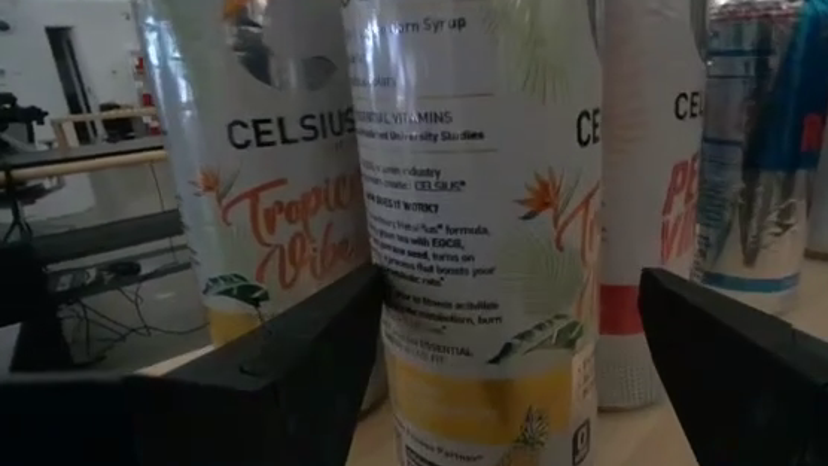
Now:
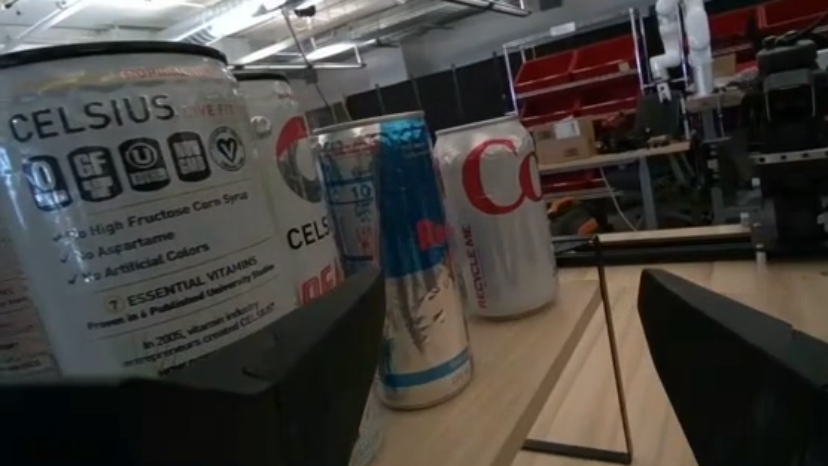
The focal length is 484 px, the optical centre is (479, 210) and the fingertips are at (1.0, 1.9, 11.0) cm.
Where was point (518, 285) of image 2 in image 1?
out of view
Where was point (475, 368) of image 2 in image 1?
[798, 296]
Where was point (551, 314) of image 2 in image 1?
out of view
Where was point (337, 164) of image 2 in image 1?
[730, 30]
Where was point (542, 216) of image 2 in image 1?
out of view
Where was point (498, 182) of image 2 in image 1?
out of view
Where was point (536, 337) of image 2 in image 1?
out of view
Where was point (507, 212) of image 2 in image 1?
out of view
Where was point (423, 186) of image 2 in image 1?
[826, 73]
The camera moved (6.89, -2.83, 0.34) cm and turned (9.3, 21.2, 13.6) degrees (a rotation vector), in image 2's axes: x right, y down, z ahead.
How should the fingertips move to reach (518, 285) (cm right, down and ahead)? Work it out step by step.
Match in image 1: out of view, so can't triangulate
Depth ≈ 29.2 cm
Right of the camera = (x - centre x) * depth / focal length = (518 - 479) * 29.2 / 484 = 2.4 cm
Down from the camera = (y - centre y) * depth / focal length = (285 - 210) * 29.2 / 484 = 4.5 cm
Offset = (right, down, depth) - fingertips = (2.4, 4.5, 29.2) - (1.0, 1.9, 11.0) = (1.4, 2.6, 18.2) cm
Between the fingers? no
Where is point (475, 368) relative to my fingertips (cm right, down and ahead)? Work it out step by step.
Match in image 1: (798, 296)
Lens distortion: small
Without the rotation = (798, 296) rotated by (-9.3, -21.2, -13.6) degrees = (608, 311)
Disparity in x = 608 - 475 = 133 px
Pixels from centre = 608 - 479 = 129 px
Depth = (focal length * move right - pixels from centre * move ahead) / disparity = (484 * 6.89 - 129 * 0.34) / 133 = (3334.76 - 43.86) / 133 = 3290.9 / 133 = 24.7 cm
Right of the camera = (x - centre x) * depth / focal length = (475 - 479) * 24.7 / 484 = -0.2 cm
Down from the camera = (y - centre y) * depth / focal length = (368 - 210) * 24.7 / 484 = 8.1 cm
Offset = (right, down, depth) - fingertips = (-0.2, 8.1, 24.7) - (1.0, 1.9, 11.0) = (-1.2, 6.2, 13.7) cm
Between the fingers? no
